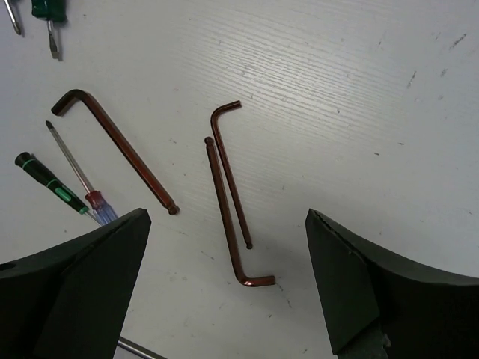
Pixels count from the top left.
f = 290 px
the green-black screwdriver at 27,161 ahead of fingertips along the gripper's axis (cm) ... 14.6
gripper lateral delta to the green-black screwdriver at 27,161 (cm; use signs: + is right) ... -23.7
